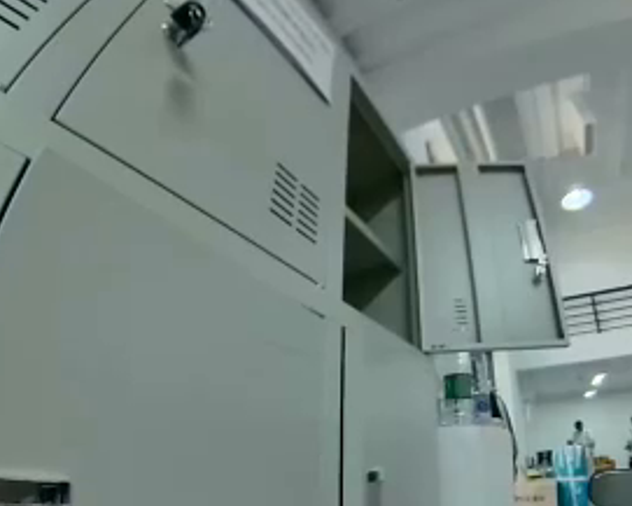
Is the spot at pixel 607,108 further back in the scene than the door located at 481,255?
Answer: Yep.
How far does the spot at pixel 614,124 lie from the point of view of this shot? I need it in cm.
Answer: 370.7
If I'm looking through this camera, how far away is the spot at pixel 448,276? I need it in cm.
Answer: 61.4
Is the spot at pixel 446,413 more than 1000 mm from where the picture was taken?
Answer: Nope.
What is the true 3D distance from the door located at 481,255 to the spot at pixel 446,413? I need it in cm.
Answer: 34.2
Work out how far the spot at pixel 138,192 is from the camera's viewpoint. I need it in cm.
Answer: 21.8
